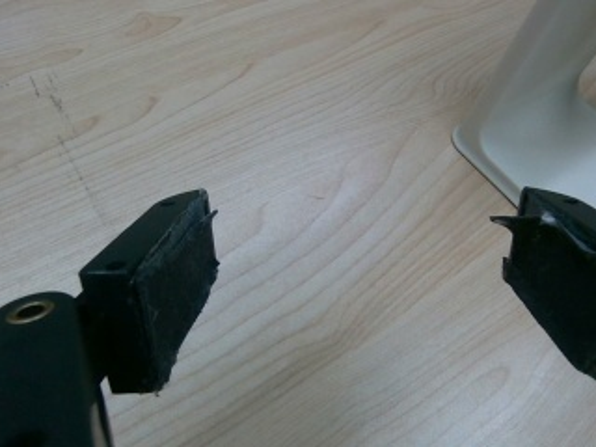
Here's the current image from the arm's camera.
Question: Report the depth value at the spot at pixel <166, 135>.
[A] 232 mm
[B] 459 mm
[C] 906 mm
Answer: [A] 232 mm

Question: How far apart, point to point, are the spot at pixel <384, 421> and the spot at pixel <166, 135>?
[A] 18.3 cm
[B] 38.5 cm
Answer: [A] 18.3 cm

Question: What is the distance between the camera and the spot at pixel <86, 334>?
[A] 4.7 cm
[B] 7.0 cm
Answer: [B] 7.0 cm

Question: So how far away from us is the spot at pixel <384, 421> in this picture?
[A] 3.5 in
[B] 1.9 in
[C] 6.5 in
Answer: [C] 6.5 in

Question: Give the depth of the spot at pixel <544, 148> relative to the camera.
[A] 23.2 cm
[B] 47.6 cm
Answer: [A] 23.2 cm

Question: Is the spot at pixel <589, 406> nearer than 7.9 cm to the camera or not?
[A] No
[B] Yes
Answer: [A] No

